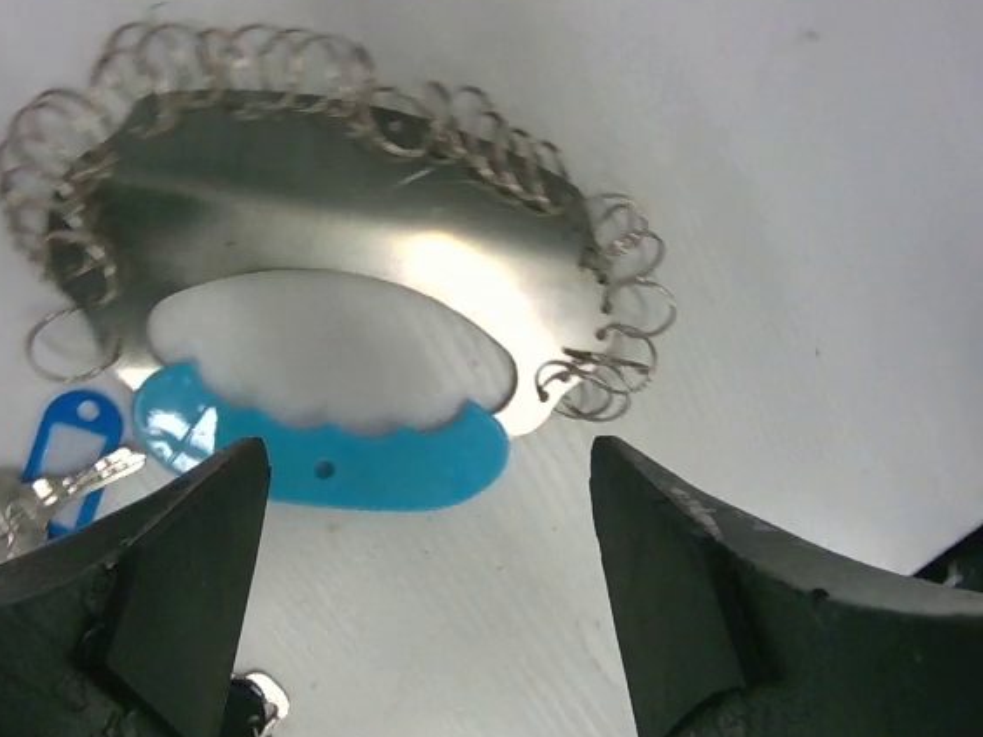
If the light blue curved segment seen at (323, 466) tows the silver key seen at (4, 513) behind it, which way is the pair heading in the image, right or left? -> right
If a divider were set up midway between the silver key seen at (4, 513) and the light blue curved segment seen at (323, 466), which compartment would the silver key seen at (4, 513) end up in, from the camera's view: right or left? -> left
